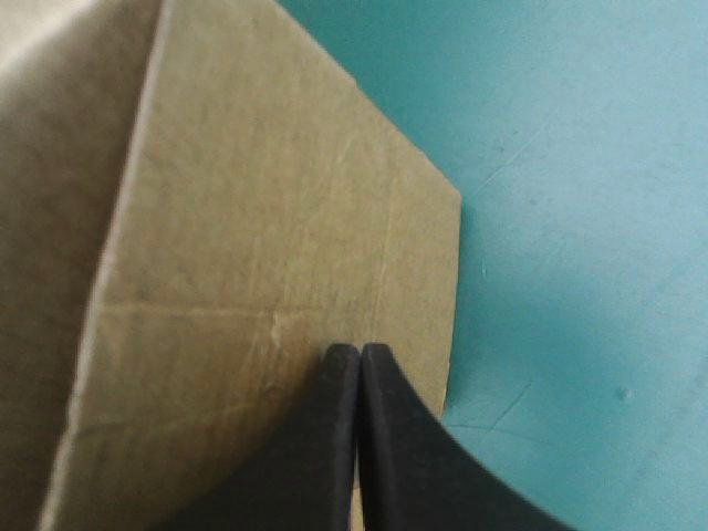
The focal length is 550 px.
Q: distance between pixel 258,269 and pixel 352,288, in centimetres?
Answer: The segment joining pixel 258,269 and pixel 352,288 has a length of 4.3 centimetres.
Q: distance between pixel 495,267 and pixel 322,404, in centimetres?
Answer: The segment joining pixel 495,267 and pixel 322,404 has a length of 17.4 centimetres.
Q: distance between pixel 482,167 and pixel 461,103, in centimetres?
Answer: The segment joining pixel 482,167 and pixel 461,103 has a length of 3.3 centimetres.
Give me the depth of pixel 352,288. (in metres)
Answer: Pixel 352,288 appears at a camera distance of 0.141 metres.
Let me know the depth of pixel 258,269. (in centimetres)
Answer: The range from the camera to pixel 258,269 is 10.2 centimetres.
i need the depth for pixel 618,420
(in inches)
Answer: From where the picture was taken, pixel 618,420 is about 9.0 inches away.
